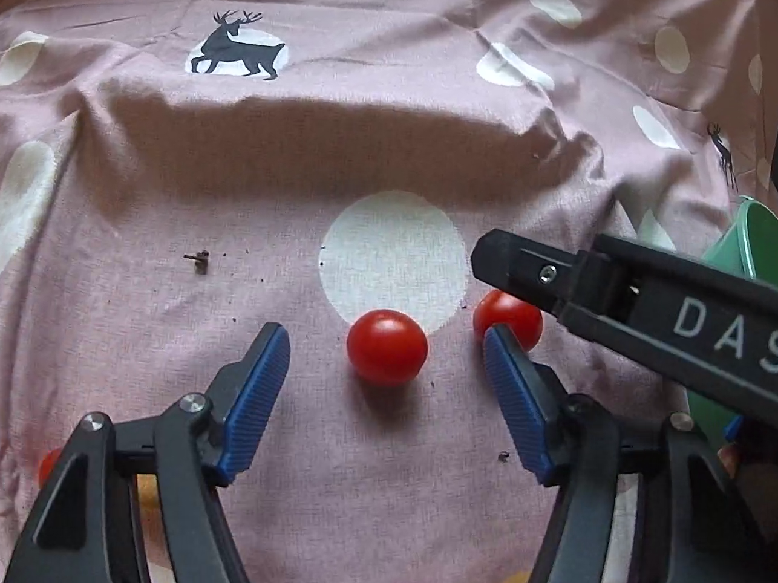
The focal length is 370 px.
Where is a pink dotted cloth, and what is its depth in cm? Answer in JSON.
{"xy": [483, 49], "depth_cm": 26.7}
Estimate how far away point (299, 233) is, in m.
0.155
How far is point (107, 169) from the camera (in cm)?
12.6
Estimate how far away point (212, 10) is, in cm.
22.3
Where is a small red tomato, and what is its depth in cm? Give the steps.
Position in the image: (386, 343)
Opposite edges: (346, 348), (427, 348)
Apparent span = 427 - 346 = 81 px
Actual span: about 2.7 cm
Distance from the camera = focal length * actual span / apparent span = 370 * 2.7 / 81 = 12.3 cm
